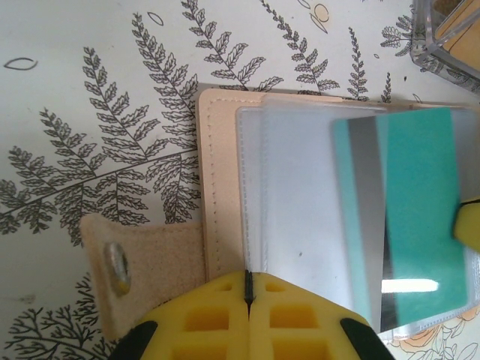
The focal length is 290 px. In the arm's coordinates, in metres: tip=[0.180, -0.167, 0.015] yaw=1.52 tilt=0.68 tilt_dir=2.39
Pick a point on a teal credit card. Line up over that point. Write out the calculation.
Teal credit card: pixel (399, 180)
Spot straight below the gripper: (240, 283)
Gap right in the picture ≈ 0.062 m
Gap up in the picture ≈ 0.034 m
Picture right, in the arm's axes = (cos(yaw), sin(yaw)) = (cos(1.52), sin(1.52)) = (0.051, 0.999)
Picture up, in the arm's axes = (-sin(yaw), cos(yaw)) = (-0.999, 0.051)
Move = gap right × picture right + gap up × picture up = 0.062 × (0.051, 0.999) + 0.034 × (-0.999, 0.051) = (-0.031, 0.064) m
New position = tip + move = (0.180, -0.167) + (-0.031, 0.064) = (0.149, -0.103) m
Distance to move = √((-0.031)² + 0.064²) = 0.071 m
Already lined up (within 0.02 m)? 0.071 ≥ 0.02, so no
